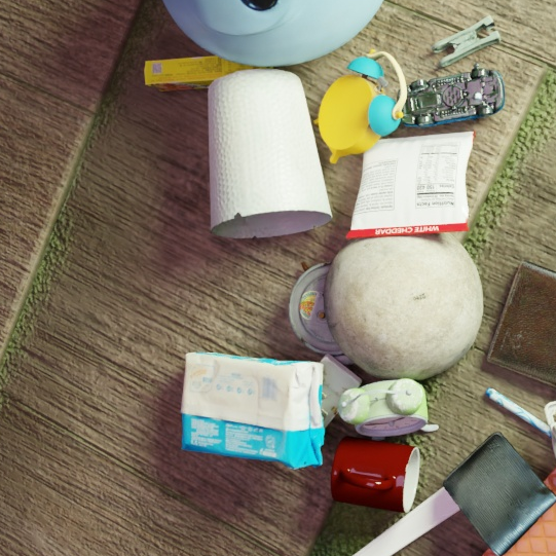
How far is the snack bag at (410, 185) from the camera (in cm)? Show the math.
Edges: (353, 210), (469, 210)
True size ≈ 12.6 cm
Apparent size = 469 - 353 = 116 px
Focal length ≈ 940 px
Distance from the camera = focal length × true size / apparent size = 940 × 12.6 / 116 = 102.1 cm
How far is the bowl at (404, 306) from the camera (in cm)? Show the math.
Edges: (325, 306), (483, 306)
True size ≈ 16.8 cm
Apparent size = 483 - 325 = 158 px
Distance from the camera = focal length × true size / apparent size = 940 × 16.8 / 158 = 99.9 cm
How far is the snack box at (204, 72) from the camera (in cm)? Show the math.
Edges: (143, 76), (251, 68)
True size ≈ 12.7 cm
Apparent size = √((251 - 143)² + (76 - 68)²) = 108 px
Distance from the camera = focal length × true size / apparent size = 940 × 12.7 / 108 = 110.5 cm
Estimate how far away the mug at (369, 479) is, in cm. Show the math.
Edges: (332, 466), (418, 480)
True size ≈ 9.6 cm
Apparent size = √((418 - 332)² + (480 - 466)²) = 87 px
Distance from the camera = focal length × true size / apparent size = 940 × 9.6 / 87 = 103.7 cm
